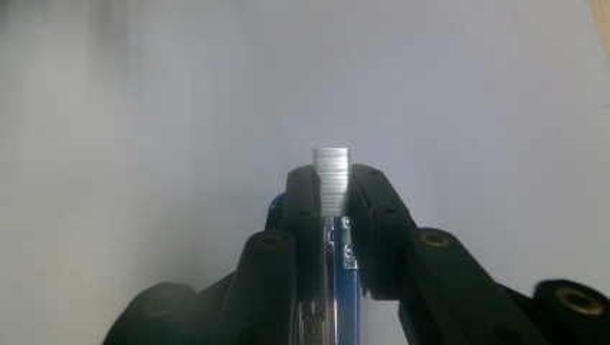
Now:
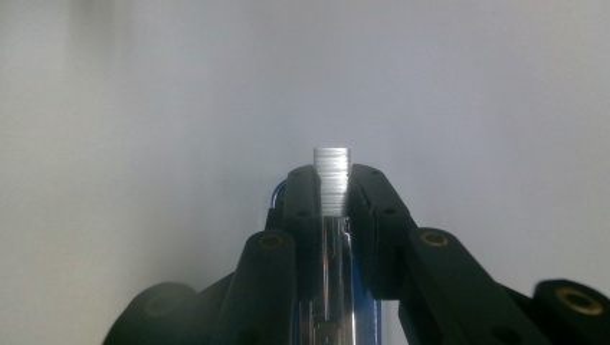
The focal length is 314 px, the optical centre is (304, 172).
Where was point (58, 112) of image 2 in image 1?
[76, 119]
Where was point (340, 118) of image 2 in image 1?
[332, 136]
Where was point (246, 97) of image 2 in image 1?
[249, 113]
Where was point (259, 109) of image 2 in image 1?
[260, 125]
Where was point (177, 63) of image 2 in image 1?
[187, 79]
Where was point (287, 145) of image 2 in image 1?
[284, 159]
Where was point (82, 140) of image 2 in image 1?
[98, 145]
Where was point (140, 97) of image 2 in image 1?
[152, 108]
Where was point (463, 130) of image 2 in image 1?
[440, 152]
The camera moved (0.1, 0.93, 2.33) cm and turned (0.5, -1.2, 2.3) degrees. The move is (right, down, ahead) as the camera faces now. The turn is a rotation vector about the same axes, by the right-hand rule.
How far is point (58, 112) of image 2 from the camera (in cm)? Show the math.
Same point in image 1: (76, 119)
Lens distortion: small
Without the rotation = (76, 119) rotated by (-0.5, 1.2, -2.3) degrees = (84, 131)
Shift in x = 84 - 58 = 26 px
Pixels from centre = 84 - 304 = -220 px
Depth = (focal length * move right - pixels from centre * move ahead) / shift = (314 * 0.1 - (-220) * 2.33) / 26 = (31.4 - (-512.6)) / 26 = 544 / 26 = 20.9 cm
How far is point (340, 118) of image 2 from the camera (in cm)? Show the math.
Same point in image 1: (332, 136)
Lens distortion: small
Without the rotation = (332, 136) rotated by (-0.5, 1.2, -2.3) degrees = (337, 137)
Shift in y = 137 - 118 = 19 px
Pixels from centre = 137 - 172 = -35 px
Depth = (focal length * move down - pixels from centre * move ahead) / shift = (314 * 0.93 - (-35) * 2.33) / 19 = (292.02 - (-81.55)) / 19 = 373.57 / 19 = 19.7 cm
